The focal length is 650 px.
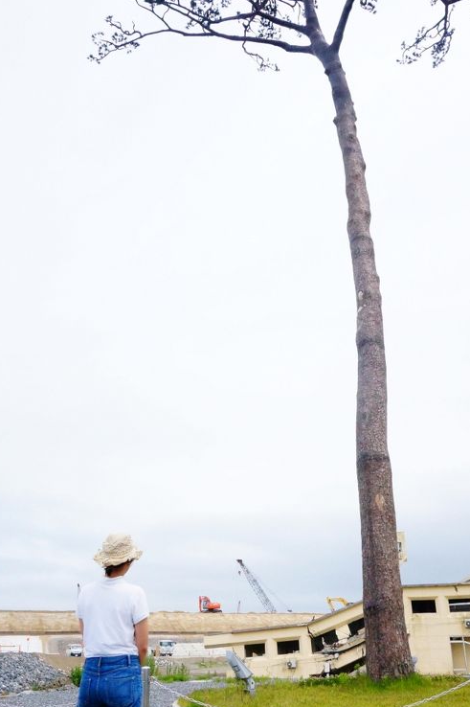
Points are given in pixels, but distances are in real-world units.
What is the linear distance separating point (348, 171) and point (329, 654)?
41.2 ft

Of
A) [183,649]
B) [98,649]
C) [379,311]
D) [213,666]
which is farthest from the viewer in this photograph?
[183,649]

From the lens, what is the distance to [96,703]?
3.61m

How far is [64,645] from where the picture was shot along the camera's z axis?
29.1m

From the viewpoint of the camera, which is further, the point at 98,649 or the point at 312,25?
the point at 312,25

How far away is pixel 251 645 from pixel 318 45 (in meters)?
18.1

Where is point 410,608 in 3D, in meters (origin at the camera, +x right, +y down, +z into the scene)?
(4.71, 6.85, 16.94)

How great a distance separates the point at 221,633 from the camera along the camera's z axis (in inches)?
841

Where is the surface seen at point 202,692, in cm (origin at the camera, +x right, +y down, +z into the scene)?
(-63, 653, 1218)

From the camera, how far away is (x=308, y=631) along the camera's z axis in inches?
750

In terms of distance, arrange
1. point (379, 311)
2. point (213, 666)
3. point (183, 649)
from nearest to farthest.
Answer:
point (379, 311), point (213, 666), point (183, 649)

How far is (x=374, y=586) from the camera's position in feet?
34.7

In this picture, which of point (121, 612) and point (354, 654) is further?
point (354, 654)

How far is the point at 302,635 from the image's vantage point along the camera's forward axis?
19.4m

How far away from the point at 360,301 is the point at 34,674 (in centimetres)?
1331

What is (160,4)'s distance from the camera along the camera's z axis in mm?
18267

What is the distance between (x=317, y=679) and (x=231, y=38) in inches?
648

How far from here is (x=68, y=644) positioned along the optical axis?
1155 inches

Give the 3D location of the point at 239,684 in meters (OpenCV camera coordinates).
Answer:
(0.09, 6.41, 12.22)

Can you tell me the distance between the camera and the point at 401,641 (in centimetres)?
1031

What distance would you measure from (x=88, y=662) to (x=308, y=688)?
28.2 feet

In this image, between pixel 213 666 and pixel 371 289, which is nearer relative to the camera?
pixel 371 289

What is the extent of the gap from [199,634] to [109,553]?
1261 inches
